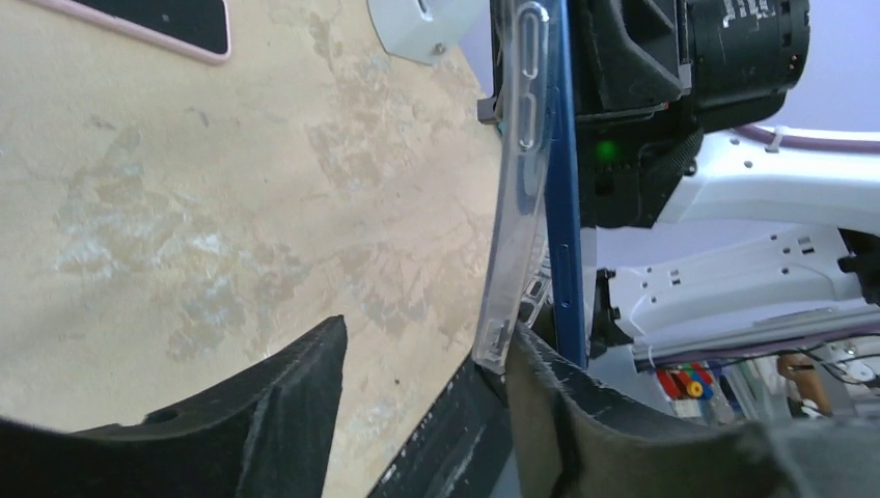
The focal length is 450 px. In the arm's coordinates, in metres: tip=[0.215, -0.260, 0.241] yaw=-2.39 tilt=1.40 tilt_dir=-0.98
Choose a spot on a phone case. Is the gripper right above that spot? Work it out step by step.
Phone case: pixel (516, 187)
Going straight down, the gripper lands at: (422, 325)
Error right in the image ≈ -0.019 m, after correcting for the viewing angle (in raw pixels, the point is right of the landing spot)
Error up in the image ≈ 0.016 m
Image right, in the arm's axes = (cos(yaw), sin(yaw)) = (cos(-2.39), sin(-2.39)) = (-0.731, -0.683)
Image up, in the arm's axes = (-sin(yaw), cos(yaw)) = (0.683, -0.731)
Move = error right · image right + error up · image up = -0.019 · (-0.731, -0.683) + 0.016 · (0.683, -0.731) = (0.025, 0.001) m
Target = tip + move = (0.215, -0.260) + (0.025, 0.001) = (0.240, -0.259) m
Length of the move = √(0.025² + 0.001²) = 0.025 m
Lined up (within 0.02 m)? 0.025 ≥ 0.02, so no
